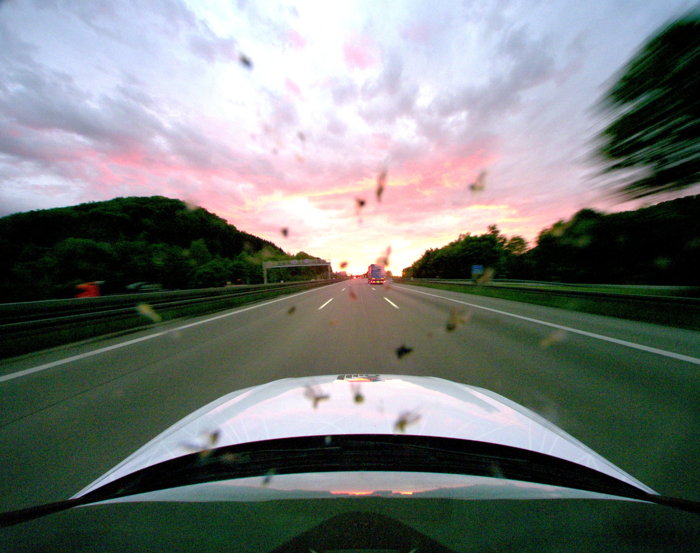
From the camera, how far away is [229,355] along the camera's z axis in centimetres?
521

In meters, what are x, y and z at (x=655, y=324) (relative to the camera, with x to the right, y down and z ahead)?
(8.61, 1.40, 7.52)

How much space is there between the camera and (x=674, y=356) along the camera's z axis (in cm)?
470

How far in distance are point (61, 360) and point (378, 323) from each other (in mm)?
7265

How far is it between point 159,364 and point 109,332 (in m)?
5.30

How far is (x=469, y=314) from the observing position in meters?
10.0

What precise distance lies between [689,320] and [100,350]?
15.1m

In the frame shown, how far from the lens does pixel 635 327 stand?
23.5 feet

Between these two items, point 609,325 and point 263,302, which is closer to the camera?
point 609,325

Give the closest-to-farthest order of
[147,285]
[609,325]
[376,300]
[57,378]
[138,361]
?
[57,378], [138,361], [609,325], [376,300], [147,285]

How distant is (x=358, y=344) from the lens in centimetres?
594

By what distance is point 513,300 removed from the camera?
14.9 metres

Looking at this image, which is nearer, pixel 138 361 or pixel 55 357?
pixel 138 361

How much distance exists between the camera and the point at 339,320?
9.18m

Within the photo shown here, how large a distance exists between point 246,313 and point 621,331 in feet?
41.3

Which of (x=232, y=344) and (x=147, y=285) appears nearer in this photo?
(x=232, y=344)

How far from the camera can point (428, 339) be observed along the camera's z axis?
6.23 metres

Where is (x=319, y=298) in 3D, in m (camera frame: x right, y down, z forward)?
(-2.59, 1.73, 19.23)

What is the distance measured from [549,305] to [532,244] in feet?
146

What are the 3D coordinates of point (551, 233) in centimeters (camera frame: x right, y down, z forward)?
(3657, -765, 4862)

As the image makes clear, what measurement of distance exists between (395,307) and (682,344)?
28.8ft

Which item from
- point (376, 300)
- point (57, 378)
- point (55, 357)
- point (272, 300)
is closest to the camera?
point (57, 378)

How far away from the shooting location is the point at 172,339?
6898 mm
